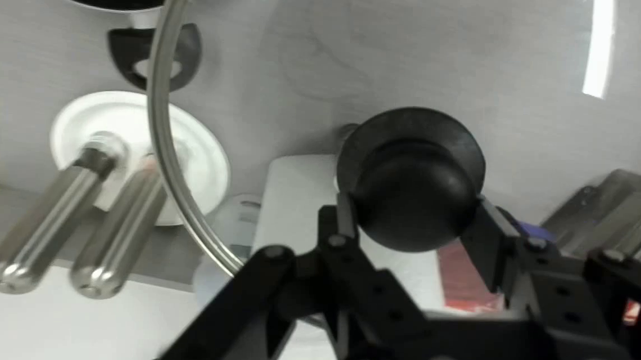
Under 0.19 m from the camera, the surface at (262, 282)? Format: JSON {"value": true}
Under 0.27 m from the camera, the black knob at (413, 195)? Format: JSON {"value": true}
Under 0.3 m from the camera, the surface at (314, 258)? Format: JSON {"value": true}
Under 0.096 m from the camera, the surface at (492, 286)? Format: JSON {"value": false}
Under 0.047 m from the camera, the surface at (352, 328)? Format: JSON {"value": false}
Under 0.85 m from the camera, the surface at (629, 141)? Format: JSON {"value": true}
